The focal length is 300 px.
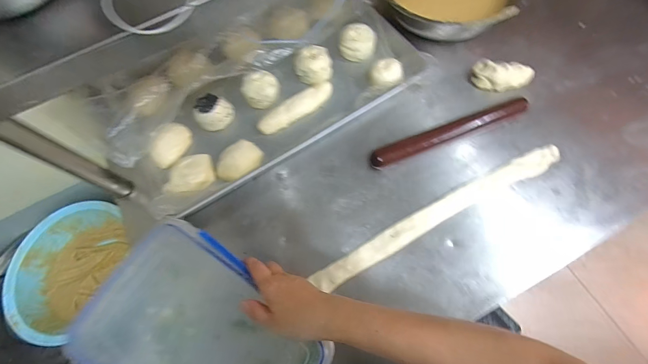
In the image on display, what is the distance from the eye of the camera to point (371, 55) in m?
0.693

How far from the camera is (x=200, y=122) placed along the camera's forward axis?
2.094 feet

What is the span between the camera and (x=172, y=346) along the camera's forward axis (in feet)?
1.562

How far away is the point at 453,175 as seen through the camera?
22.42 inches

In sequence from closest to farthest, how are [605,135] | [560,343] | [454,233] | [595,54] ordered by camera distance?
1. [454,233]
2. [605,135]
3. [595,54]
4. [560,343]

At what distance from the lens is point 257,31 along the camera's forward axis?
2.389 feet

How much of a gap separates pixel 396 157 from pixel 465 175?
0.131 metres

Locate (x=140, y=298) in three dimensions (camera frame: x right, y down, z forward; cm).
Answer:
(-27.0, 17.2, 44.9)

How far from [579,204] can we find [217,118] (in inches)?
27.97

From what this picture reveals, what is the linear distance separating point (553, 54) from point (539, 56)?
0.026 meters

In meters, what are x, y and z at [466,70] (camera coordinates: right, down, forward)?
(0.324, -0.255, 0.695)

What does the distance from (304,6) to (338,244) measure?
57.3cm

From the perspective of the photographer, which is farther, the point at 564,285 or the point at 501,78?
the point at 564,285

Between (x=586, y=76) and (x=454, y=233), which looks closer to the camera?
(x=454, y=233)

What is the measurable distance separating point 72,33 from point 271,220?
0.405 meters

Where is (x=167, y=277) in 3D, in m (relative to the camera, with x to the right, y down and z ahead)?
(-0.246, 0.150, 0.480)

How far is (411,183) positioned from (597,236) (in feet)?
1.079

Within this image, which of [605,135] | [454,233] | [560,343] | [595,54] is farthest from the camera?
[560,343]

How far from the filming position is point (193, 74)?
2.172ft

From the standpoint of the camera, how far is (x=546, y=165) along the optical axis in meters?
0.580

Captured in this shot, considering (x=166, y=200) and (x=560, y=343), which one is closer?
(x=166, y=200)

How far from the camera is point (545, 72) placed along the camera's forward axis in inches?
25.80

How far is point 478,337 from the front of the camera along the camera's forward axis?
278 millimetres
